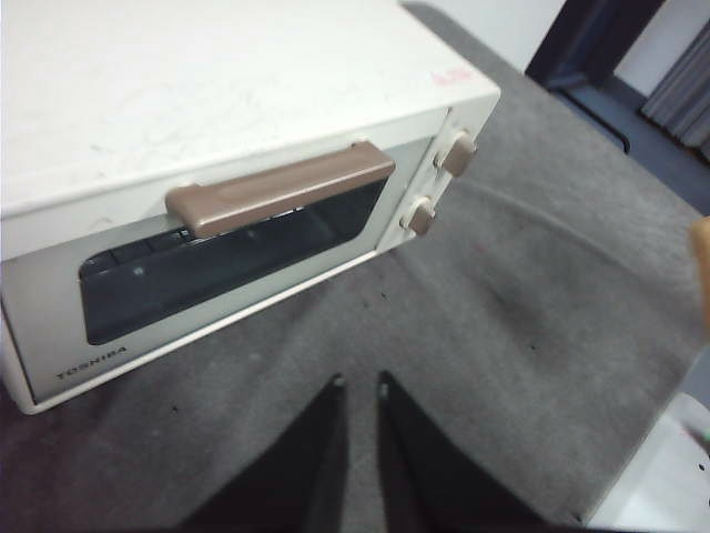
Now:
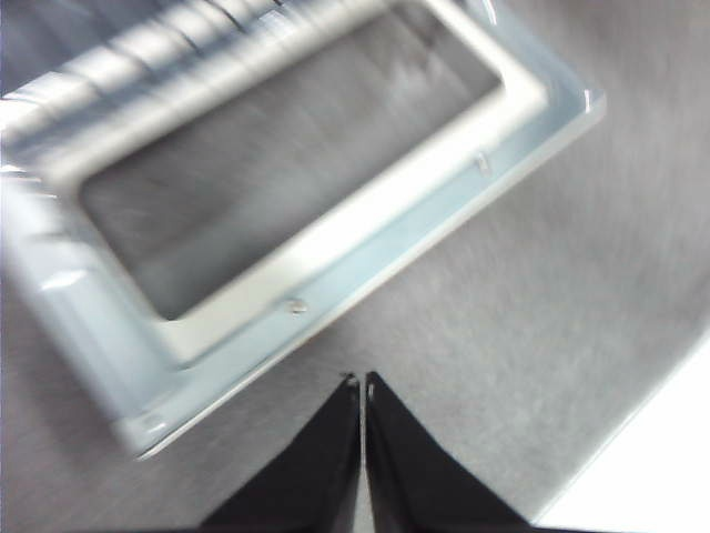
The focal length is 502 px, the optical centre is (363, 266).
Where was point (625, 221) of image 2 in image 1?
[509, 454]
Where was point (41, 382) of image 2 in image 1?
out of view
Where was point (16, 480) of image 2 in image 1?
out of view
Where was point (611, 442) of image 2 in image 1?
out of view
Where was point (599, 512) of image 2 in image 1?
out of view
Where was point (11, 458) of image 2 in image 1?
out of view
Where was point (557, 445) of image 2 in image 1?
out of view
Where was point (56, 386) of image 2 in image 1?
out of view
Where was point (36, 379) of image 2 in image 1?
out of view
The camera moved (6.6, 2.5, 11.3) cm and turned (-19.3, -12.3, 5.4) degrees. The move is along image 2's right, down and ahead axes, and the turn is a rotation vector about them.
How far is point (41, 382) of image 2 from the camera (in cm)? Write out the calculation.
In image 1: out of view, so can't triangulate
Depth by eye ≈ 24.4 cm
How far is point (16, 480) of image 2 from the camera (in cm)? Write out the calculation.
In image 1: out of view, so can't triangulate
Depth by eye ≈ 22.8 cm
